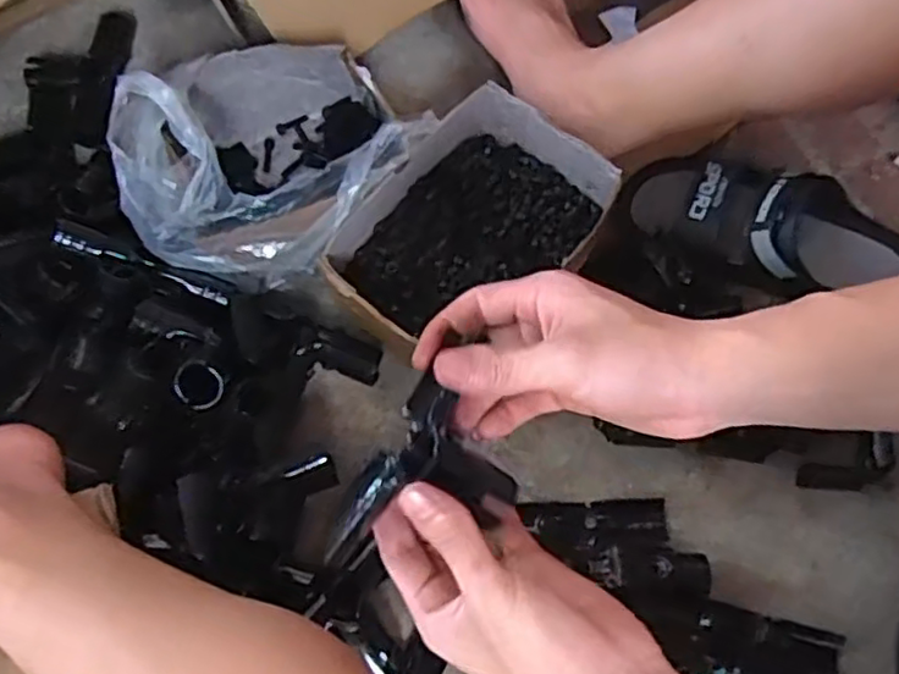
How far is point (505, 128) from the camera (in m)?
0.586
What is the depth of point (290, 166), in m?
0.570
